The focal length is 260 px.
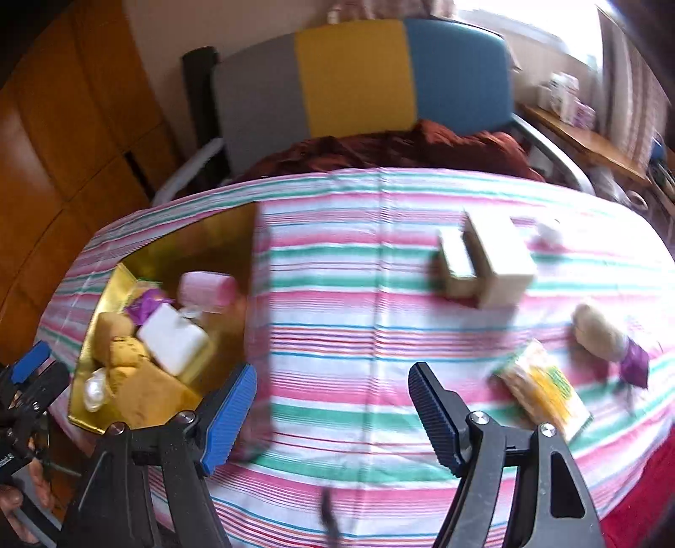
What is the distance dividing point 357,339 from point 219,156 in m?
1.050

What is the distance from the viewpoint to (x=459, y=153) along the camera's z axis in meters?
0.446

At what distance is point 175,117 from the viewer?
98.6 centimetres

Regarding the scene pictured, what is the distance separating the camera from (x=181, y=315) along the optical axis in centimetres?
25.3

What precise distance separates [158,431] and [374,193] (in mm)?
373

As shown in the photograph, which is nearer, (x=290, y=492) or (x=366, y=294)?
(x=290, y=492)

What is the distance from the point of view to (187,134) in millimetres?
1078

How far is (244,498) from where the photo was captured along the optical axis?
0.501ft

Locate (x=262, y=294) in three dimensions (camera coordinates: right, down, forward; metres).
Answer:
(-0.065, 0.000, 0.237)

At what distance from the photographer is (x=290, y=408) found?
19.7 cm

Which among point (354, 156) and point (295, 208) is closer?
point (295, 208)

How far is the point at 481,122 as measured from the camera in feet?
2.087

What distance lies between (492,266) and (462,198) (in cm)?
18.4

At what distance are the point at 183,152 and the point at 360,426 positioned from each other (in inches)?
63.80

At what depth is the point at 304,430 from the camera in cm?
18.4

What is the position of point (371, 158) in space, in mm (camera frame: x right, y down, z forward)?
(112, -384, 657)

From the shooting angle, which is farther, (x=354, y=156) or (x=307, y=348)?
(x=354, y=156)

